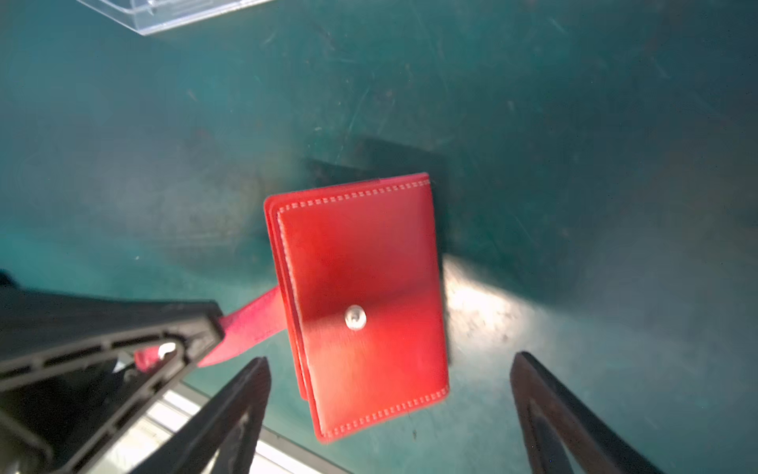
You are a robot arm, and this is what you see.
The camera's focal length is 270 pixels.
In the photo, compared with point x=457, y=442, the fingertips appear higher.
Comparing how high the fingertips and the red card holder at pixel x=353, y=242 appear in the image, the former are lower.
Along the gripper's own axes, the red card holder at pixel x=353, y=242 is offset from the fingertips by 1.1 centimetres to the left, 3.2 centimetres up and 3.5 centimetres forward.
